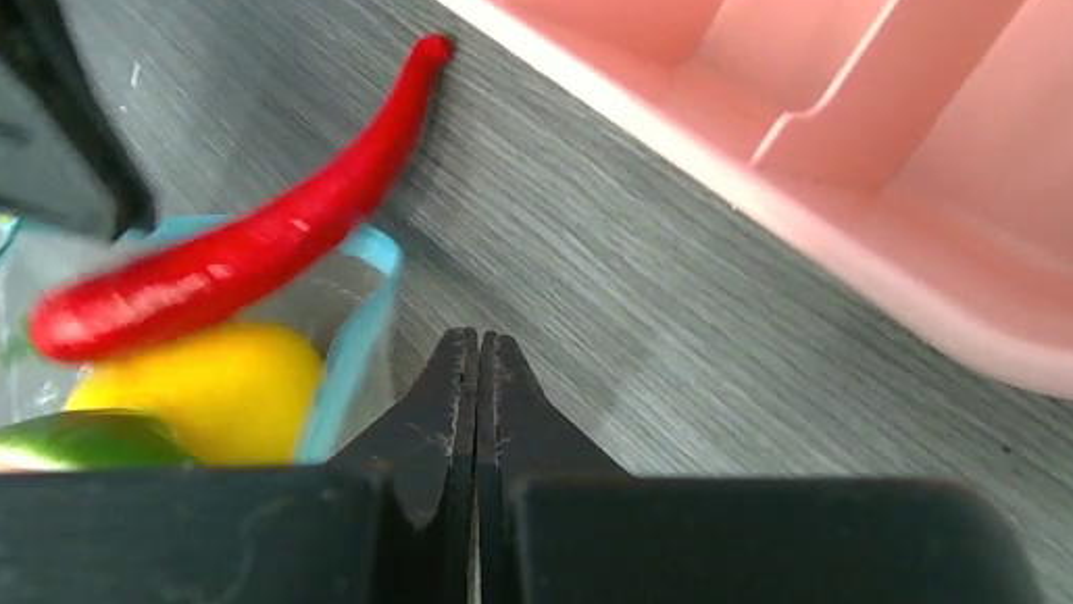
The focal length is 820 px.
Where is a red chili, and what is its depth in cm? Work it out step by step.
Pixel: (182, 288)
Edges: (59, 361), (425, 112)
Span in the image = sqrt((425 - 59)^2 + (361 - 112)^2) = 443 px
True span: about 13.1 cm
Depth = focal length * true span / span in the image = 820 * 13.1 / 443 = 24.2 cm
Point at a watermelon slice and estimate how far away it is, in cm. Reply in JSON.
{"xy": [61, 442], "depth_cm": 20.1}
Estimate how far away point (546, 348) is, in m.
0.234
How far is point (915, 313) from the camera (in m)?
0.102
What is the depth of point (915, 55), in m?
0.137
